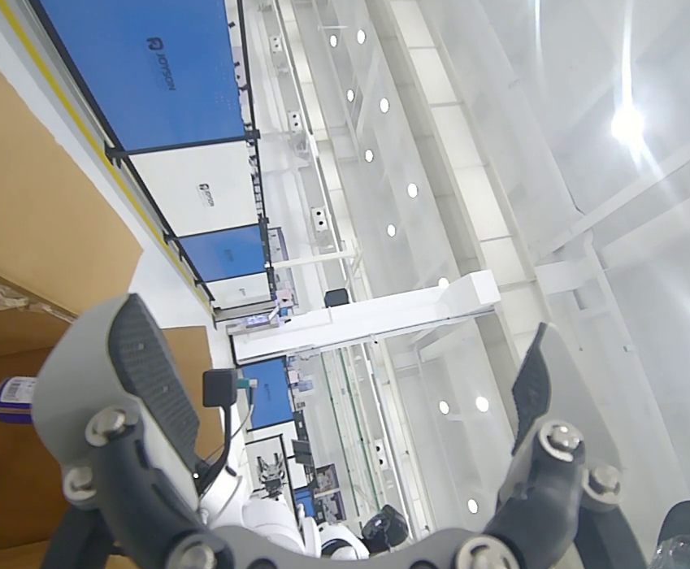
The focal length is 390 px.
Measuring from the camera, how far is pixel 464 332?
6.325 m

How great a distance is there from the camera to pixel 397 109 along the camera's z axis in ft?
22.786

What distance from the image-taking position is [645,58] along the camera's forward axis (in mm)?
3619

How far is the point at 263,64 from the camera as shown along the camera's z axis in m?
7.684

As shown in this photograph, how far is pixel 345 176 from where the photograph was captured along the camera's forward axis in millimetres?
8103

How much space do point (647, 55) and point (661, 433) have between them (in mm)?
3838

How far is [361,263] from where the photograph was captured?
7800 millimetres

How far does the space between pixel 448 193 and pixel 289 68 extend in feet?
14.120

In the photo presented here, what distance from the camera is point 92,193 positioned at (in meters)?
0.372

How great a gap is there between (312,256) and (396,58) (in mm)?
3659

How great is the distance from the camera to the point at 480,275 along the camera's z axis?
5.247 m

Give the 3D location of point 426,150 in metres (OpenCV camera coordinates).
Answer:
(1.318, -2.161, 6.412)

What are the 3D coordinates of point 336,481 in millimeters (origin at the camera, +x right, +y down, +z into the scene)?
(-141, 3574, 6807)

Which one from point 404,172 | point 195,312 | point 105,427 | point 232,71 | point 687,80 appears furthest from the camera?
point 404,172

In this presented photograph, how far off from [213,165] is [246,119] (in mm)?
530

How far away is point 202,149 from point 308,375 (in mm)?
5373

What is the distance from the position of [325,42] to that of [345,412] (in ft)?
25.307

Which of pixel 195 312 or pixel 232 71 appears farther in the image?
pixel 195 312

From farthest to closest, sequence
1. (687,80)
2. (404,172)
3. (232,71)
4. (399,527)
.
(404,172) → (687,80) → (232,71) → (399,527)

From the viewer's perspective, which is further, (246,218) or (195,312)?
(195,312)

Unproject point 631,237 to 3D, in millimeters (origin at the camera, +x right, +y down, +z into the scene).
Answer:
(3036, -496, 4086)

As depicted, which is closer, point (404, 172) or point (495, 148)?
point (495, 148)

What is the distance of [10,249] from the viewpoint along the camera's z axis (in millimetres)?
294
